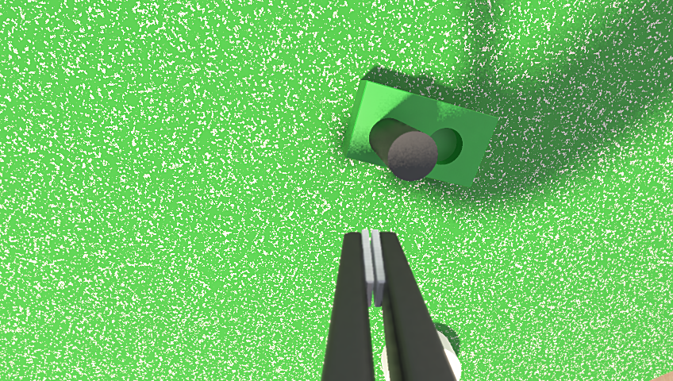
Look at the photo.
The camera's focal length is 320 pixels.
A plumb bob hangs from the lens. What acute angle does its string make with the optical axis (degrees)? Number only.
20

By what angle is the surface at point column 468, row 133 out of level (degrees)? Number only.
0

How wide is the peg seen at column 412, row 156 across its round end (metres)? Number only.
0.021

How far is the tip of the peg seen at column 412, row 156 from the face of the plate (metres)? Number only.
0.045

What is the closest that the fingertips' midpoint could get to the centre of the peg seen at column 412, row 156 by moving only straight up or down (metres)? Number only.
0.032

